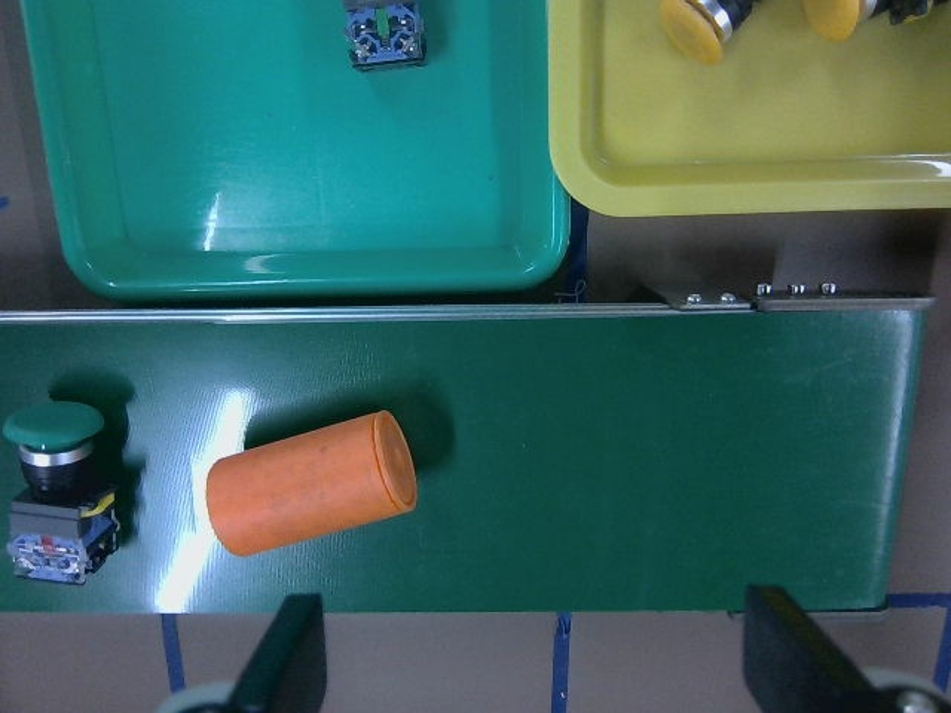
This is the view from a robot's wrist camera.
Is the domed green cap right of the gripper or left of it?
left
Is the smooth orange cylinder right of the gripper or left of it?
left
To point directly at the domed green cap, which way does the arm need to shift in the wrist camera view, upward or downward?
up
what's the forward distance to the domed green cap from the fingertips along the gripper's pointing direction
approx. 14.6 cm
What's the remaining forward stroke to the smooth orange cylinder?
approx. 13.3 cm
